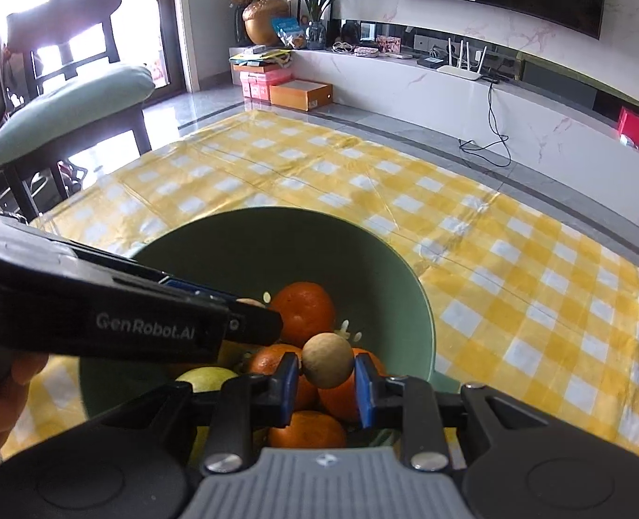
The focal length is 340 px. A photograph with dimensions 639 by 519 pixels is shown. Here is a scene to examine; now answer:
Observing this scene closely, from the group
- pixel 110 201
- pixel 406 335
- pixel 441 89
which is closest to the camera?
pixel 406 335

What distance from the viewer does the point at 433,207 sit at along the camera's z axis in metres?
0.39

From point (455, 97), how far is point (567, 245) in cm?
134.0

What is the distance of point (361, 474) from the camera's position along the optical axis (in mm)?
51

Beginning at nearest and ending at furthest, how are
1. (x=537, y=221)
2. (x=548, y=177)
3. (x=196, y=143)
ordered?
(x=537, y=221) < (x=196, y=143) < (x=548, y=177)

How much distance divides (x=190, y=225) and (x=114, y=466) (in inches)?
8.14

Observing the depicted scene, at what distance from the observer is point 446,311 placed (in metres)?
0.28

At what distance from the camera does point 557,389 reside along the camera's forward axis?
21.4cm

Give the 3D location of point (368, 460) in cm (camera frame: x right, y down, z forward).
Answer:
(0.9, 3.5, 5.5)

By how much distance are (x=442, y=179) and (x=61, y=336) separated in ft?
1.48

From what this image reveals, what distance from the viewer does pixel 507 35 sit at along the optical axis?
125.7 centimetres

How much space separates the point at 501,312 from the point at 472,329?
0.125 feet

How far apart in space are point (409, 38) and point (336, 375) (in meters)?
2.02

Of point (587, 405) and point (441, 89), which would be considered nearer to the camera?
point (587, 405)

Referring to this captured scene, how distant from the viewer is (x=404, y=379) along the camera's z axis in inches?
3.79

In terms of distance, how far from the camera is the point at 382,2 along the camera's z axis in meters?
1.57

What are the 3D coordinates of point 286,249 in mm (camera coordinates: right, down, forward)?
(-25, -7, 260)

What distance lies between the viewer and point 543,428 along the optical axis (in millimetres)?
57

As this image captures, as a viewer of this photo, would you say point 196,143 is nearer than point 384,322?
No

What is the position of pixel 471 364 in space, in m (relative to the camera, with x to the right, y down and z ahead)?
(0.115, 0.078, 0.239)

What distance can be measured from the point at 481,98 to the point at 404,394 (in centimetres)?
161.3

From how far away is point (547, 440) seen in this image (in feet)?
0.17
